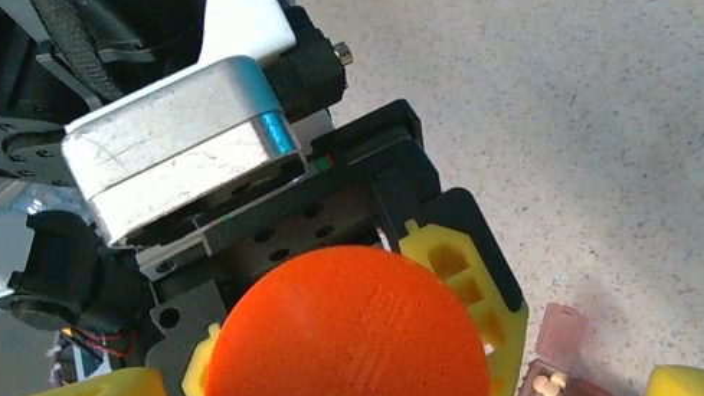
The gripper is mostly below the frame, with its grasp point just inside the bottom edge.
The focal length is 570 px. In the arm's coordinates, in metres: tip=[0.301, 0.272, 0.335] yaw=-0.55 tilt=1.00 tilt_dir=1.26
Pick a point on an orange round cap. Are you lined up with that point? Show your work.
Orange round cap: pixel (346, 392)
Where the gripper would land, going straight down: (403, 395)
Offset right in the image ≈ -0.009 m
Offset up in the image ≈ 0.001 m
Image right, in the arm's axes = (cos(yaw), sin(yaw)) = (cos(-0.55), sin(-0.55)) = (0.853, -0.523)
Image up, in the arm's axes = (-sin(yaw), cos(yaw)) = (0.523, 0.853)
Move = offset right × image right + offset up × image up = -0.009 × (0.853, -0.523) + 0.001 × (0.523, 0.853) = (-0.007, 0.006) m
Target = tip + move = (0.301, 0.272) + (-0.007, 0.006) = (0.294, 0.278) m
Distance to move = √((-0.007)² + 0.006²) = 0.009 m
Lined up (within 0.02 m)? 0.009 < 0.02, so yes
